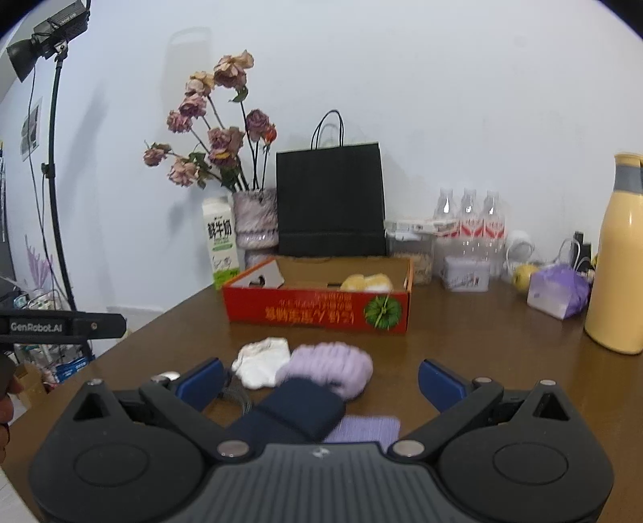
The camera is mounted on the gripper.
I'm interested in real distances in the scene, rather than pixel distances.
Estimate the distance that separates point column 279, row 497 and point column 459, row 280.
Around 646mm
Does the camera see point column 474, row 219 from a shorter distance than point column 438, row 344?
No
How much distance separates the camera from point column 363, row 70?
Around 619mm
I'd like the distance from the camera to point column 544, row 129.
Around 541mm
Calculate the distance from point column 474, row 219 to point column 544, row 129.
Around 350mm
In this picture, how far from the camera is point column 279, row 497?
Around 42mm
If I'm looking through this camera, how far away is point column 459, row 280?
Around 607mm
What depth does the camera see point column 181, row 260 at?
Around 937mm
